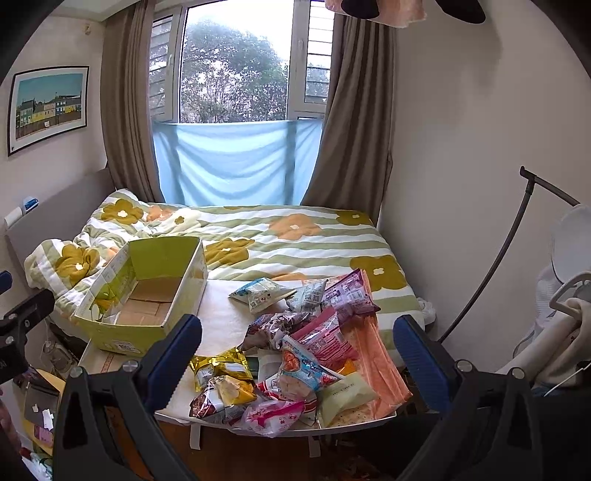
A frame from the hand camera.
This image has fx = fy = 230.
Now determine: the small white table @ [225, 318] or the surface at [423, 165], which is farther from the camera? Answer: surface at [423, 165]
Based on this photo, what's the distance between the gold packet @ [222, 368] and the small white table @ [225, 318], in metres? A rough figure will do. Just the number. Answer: 0.17
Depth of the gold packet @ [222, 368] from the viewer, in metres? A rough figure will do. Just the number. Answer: 0.35
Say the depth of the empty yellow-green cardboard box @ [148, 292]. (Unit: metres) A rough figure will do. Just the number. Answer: 0.53
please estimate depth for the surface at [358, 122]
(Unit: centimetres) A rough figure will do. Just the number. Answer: 127
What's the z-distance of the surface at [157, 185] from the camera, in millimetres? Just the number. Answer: 1517
